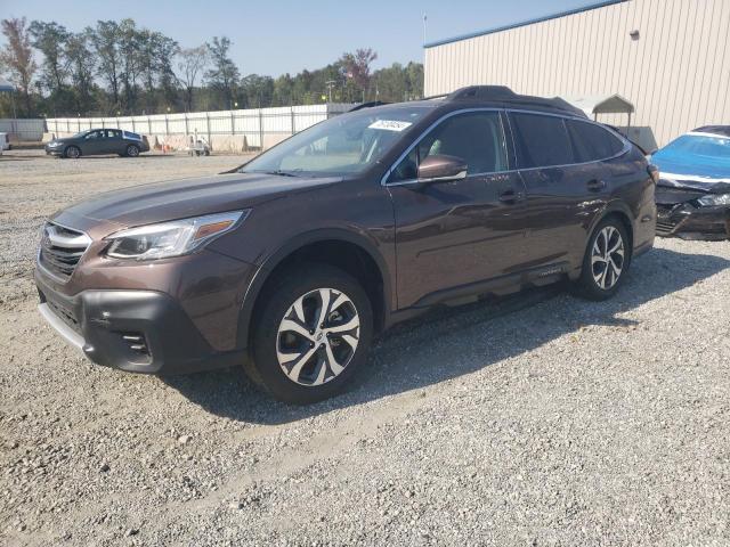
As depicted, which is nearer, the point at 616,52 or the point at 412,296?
the point at 412,296

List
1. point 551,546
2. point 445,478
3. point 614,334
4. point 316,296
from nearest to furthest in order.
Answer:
point 551,546 → point 445,478 → point 316,296 → point 614,334

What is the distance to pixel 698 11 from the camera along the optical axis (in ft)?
53.2

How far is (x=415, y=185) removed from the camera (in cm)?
365

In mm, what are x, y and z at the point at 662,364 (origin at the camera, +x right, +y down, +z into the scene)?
(2016, 615, 3947)

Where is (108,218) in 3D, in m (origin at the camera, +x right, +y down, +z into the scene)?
(-1.34, -0.29, 3.04)

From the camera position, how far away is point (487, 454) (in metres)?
2.88

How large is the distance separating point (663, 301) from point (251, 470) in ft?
13.9

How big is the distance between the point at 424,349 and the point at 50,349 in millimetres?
2652

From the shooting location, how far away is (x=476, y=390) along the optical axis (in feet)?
11.7

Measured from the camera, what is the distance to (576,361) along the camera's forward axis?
3984mm

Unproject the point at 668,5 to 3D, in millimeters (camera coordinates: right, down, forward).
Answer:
(8889, -7855, 17016)

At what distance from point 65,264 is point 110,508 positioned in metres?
1.34

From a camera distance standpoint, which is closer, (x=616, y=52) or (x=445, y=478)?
(x=445, y=478)

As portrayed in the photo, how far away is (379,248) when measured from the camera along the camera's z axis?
3443 millimetres

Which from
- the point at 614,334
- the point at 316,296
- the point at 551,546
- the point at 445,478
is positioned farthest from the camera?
the point at 614,334

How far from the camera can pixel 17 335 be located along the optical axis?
4.37 metres

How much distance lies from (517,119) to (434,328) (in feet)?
5.75

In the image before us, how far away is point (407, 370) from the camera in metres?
3.84

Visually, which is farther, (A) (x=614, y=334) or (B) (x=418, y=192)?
(A) (x=614, y=334)

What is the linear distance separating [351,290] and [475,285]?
3.58 ft

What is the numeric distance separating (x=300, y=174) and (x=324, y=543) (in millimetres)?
2306

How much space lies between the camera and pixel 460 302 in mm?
3998
